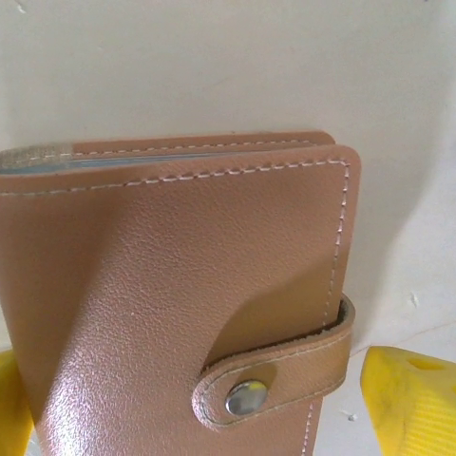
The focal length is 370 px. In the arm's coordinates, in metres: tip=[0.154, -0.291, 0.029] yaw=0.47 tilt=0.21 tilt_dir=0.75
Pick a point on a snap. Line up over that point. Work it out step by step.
Snap: at (246, 396)
Where the gripper would land: (201, 366)
Gap right in the image: about 0.008 m
Gap up in the image: about 0.000 m
Image right, in the arm's axes = (cos(yaw), sin(yaw)) = (cos(0.47), sin(0.47)) = (0.892, 0.453)
Image up, in the arm's axes = (-sin(yaw), cos(yaw)) = (-0.453, 0.892)
Move = gap right * image right + gap up * image up = 0.008 * (0.892, 0.453) + 0.000 * (-0.453, 0.892) = (0.007, 0.004) m
New position = tip + move = (0.154, -0.291) + (0.007, 0.004) = (0.161, -0.287) m
Distance to move = sqrt(0.007^2 + 0.004^2) = 0.008 m
Lined up before moving (within 0.02 m)? 0.008 < 0.02, so yes
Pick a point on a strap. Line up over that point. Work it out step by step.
Strap: at (309, 357)
Where the gripper would land: (201, 366)
Gap right in the image: about 0.023 m
Gap up in the image: about 0.006 m
Image right, in the arm's axes = (cos(yaw), sin(yaw)) = (cos(0.47), sin(0.47)) = (0.892, 0.453)
Image up, in the arm's axes = (-sin(yaw), cos(yaw)) = (-0.453, 0.892)
Move = gap right * image right + gap up * image up = 0.023 * (0.892, 0.453) + 0.006 * (-0.453, 0.892) = (0.018, 0.016) m
New position = tip + move = (0.154, -0.291) + (0.018, 0.016) = (0.172, -0.275) m
Distance to move = sqrt(0.018^2 + 0.016^2) = 0.024 m
Lined up before moving (within 0.02 m)? 0.024 >= 0.02, so no
